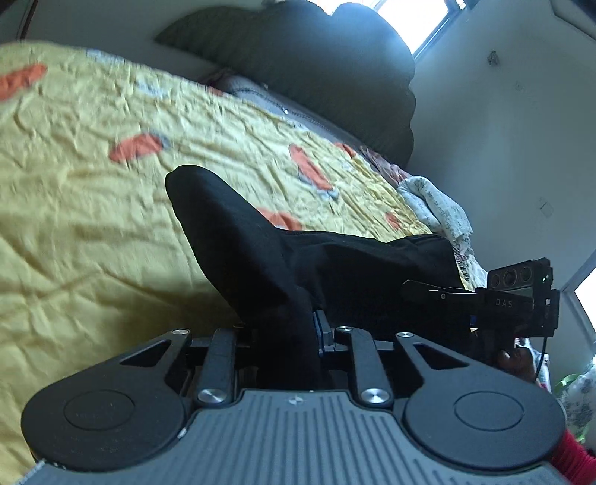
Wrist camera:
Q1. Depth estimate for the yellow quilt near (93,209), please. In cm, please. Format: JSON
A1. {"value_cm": 18.2}

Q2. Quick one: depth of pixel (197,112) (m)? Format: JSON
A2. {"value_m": 0.437}

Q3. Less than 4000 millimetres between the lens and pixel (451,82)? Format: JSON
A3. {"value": true}

